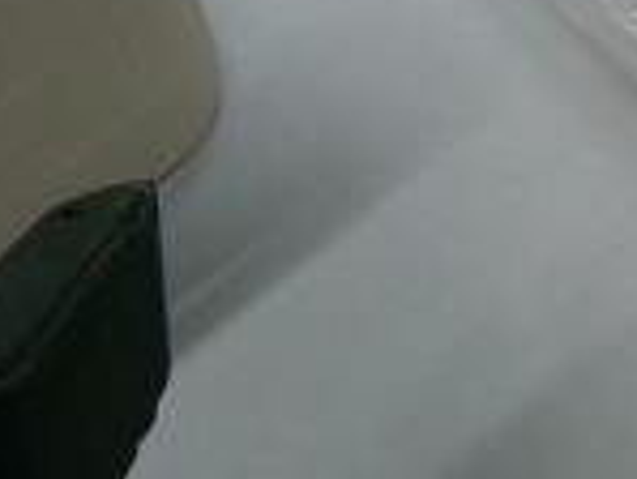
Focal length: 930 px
> Estimate the true distance between the spot at pixel (532,476) and the spot at pixel (36,451). (in cm)
9.7 centimetres.
> Estimate the true distance between the spot at pixel (378,378) and the spot at pixel (506,32). (in cm)
8.2 centimetres.
> Estimate the true distance between the spot at pixel (194,57) and the spot at pixel (617,151). (in cm)
8.4 centimetres.
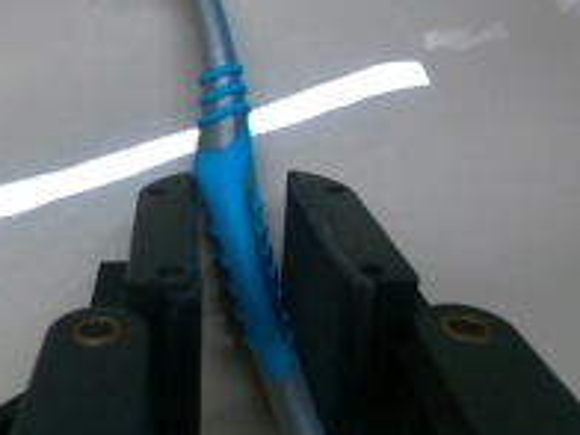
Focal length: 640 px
> Estimate the true distance between the toothbrush at (232,196) and the spot at pixel (102,193). (in cm)
3.1 centimetres.
> Estimate the true distance between the spot at pixel (34,137) and the spot at pixel (380,155). (in cm)
6.4 centimetres.
> Estimate the true distance between the spot at pixel (36,60) and the spot at pixel (507,202). (in cm)
9.0 centimetres.
